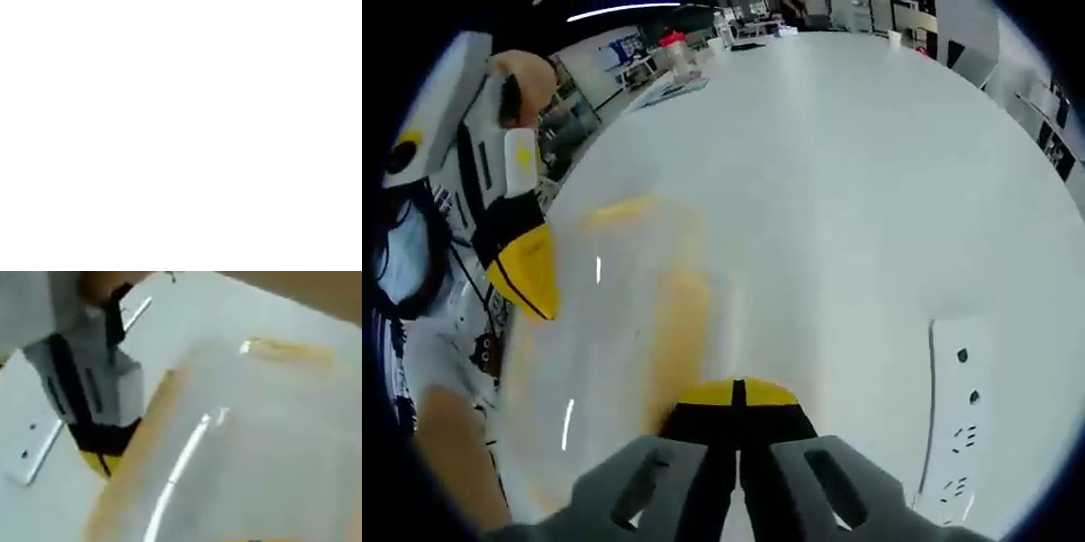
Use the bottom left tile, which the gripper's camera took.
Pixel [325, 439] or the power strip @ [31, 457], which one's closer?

pixel [325, 439]

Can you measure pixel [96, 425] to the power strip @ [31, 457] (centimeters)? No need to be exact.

16 cm

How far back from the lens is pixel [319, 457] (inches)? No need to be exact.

8 in

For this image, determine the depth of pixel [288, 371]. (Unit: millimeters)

268 mm

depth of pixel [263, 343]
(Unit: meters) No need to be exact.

0.30 m

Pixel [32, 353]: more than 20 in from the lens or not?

no

